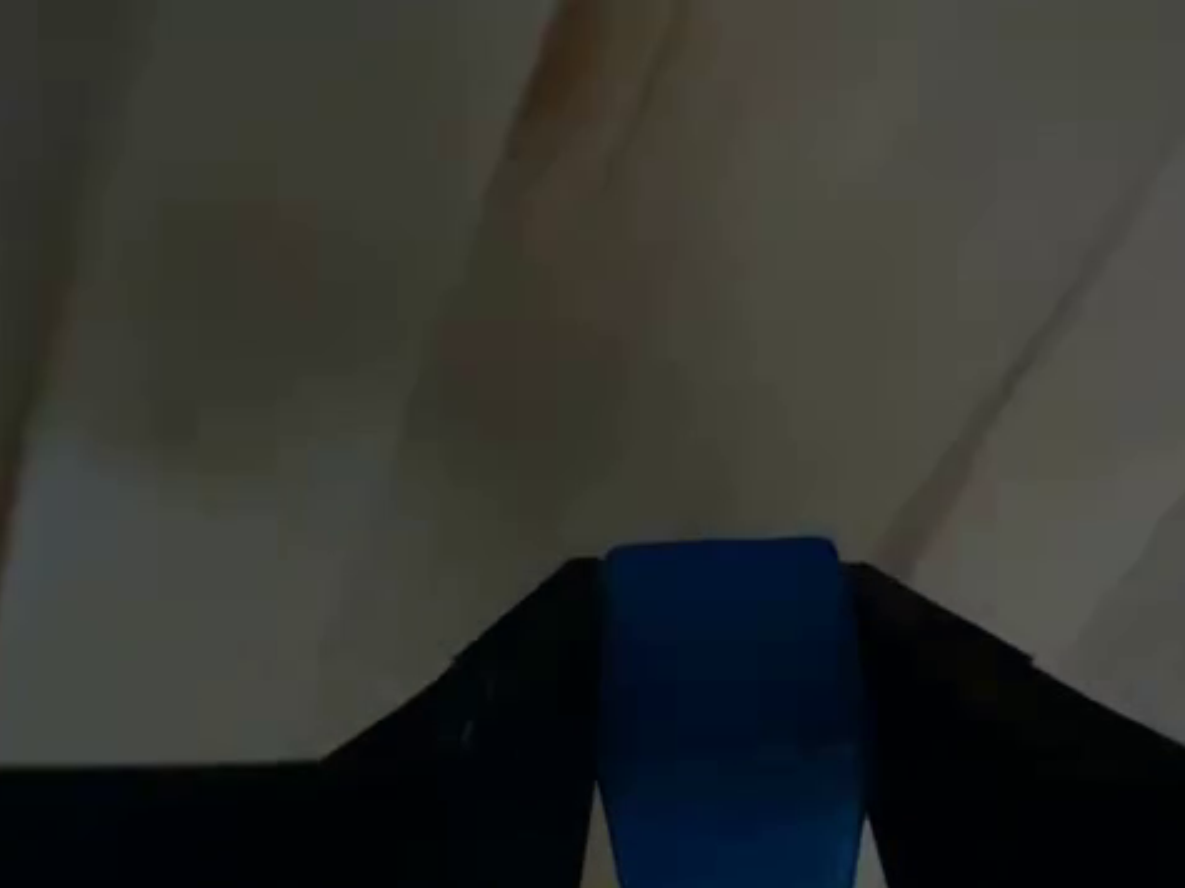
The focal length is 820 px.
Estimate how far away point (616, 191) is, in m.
0.11
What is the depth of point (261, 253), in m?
0.10
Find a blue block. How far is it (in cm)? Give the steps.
Location: (728, 676)
Opposite edges: (598, 719), (871, 719)
Span in the image = 871 - 598 = 273 px
Physical span ~ 2.8 cm
Distance from the camera = focal length * physical span / span in the image = 820 * 2.8 / 273 = 8.4 cm
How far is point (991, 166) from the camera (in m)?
0.12
